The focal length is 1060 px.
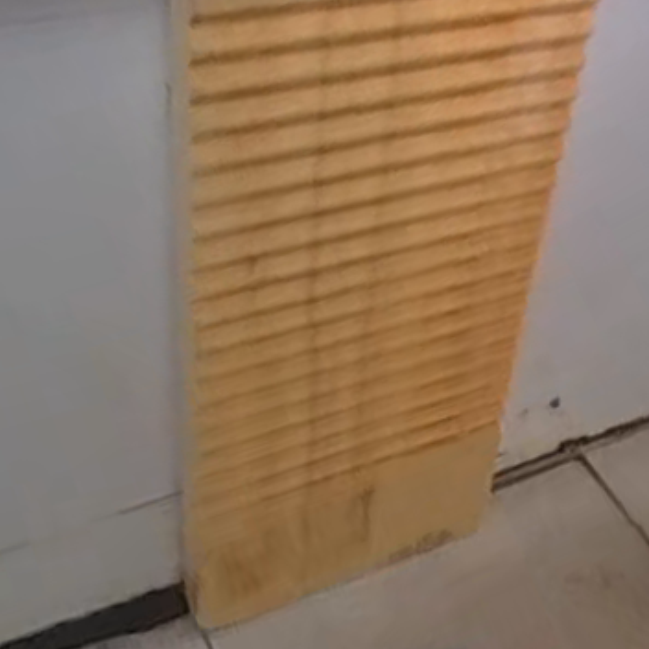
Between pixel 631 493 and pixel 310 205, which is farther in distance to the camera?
pixel 631 493

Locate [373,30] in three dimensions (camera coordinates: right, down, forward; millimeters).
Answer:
(21, -124, 438)

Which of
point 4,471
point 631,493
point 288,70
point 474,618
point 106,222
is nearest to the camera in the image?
point 288,70

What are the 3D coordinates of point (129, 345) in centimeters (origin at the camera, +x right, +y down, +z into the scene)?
(-9.5, 1.0, 52.5)

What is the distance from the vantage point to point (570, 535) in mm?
731

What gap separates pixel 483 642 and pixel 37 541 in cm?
28.2

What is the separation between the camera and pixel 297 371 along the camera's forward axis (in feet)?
1.814

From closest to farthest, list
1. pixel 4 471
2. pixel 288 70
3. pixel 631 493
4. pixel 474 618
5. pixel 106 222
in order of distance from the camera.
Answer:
pixel 288 70, pixel 106 222, pixel 4 471, pixel 474 618, pixel 631 493

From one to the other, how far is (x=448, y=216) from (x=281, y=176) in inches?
4.06

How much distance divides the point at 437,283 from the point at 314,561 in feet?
0.636

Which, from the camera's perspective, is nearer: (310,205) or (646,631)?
(310,205)

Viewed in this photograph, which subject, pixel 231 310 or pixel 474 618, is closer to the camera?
pixel 231 310

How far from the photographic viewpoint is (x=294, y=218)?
486 mm

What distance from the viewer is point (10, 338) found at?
501 millimetres

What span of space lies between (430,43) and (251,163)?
9.5 centimetres

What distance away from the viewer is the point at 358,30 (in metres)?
0.435

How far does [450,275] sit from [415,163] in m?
0.083

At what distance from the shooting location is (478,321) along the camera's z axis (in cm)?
59.0

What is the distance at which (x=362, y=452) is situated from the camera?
61.3 centimetres

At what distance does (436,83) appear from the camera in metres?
0.471

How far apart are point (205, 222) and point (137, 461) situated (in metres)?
0.172

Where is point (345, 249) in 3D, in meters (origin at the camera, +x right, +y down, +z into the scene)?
(0.010, -0.036, 0.512)

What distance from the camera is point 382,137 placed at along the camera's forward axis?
0.477m
